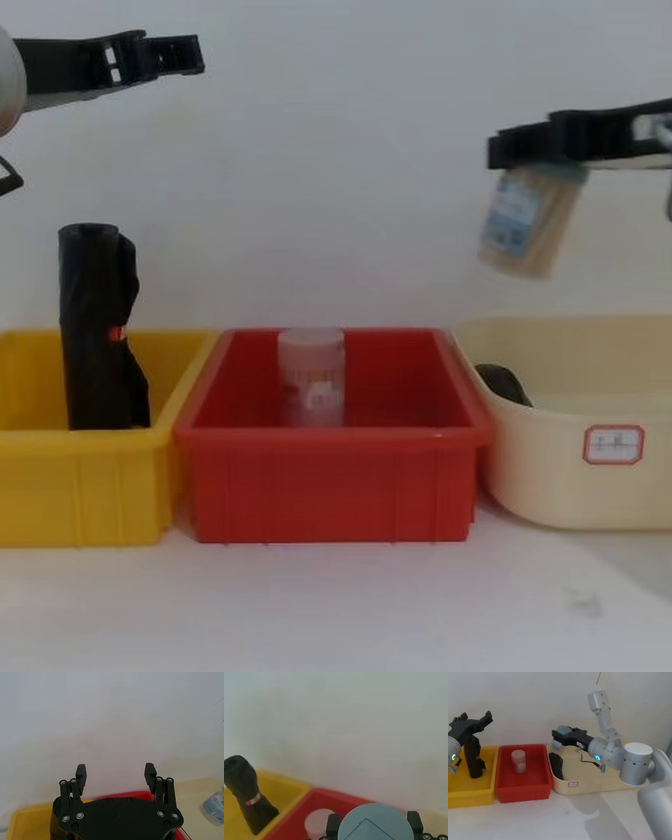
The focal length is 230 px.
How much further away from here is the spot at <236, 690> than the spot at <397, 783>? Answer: Depth difference is 0.087 m.
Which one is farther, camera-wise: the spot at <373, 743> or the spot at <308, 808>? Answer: The spot at <308, 808> is further.
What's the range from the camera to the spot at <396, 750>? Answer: Its depth is about 0.325 m.
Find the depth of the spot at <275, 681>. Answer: Maybe 0.381 m.
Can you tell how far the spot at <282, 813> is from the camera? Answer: Its depth is about 0.403 m.
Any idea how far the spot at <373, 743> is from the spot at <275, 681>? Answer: Just about 0.182 m.
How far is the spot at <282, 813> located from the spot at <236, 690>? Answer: I'd say 0.236 m.
